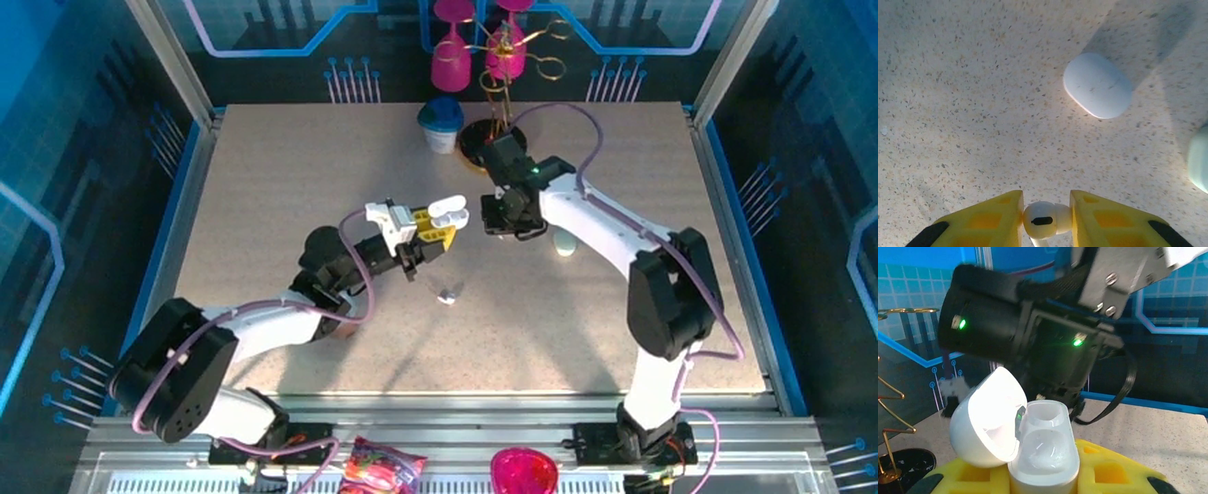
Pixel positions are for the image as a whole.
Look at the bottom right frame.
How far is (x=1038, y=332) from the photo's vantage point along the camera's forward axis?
0.177 metres

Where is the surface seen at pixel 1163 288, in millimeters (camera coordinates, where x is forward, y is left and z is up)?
(576, -316, 215)

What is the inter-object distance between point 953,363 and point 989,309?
603 mm

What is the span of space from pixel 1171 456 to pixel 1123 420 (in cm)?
14.7

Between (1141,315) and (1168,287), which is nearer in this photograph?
(1168,287)

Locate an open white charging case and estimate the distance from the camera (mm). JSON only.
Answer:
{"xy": [1043, 456], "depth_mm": 64}

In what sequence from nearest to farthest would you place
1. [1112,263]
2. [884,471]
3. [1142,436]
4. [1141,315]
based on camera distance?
[1112,263] < [884,471] < [1142,436] < [1141,315]

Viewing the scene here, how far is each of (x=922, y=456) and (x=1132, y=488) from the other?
0.483 meters

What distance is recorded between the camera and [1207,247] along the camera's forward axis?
15.9cm

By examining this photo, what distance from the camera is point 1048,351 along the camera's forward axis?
0.172 meters

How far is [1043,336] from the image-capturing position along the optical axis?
0.570 ft

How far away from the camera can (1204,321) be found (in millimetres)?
561

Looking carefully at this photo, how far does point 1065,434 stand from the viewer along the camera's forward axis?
0.071 m

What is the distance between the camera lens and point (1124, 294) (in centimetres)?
14.3

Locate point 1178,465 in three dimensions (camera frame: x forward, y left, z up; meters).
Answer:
(0.410, -0.254, -0.178)

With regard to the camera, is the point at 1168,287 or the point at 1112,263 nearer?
the point at 1112,263

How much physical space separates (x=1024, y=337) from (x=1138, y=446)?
41.5cm

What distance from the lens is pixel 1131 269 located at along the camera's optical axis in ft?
0.445
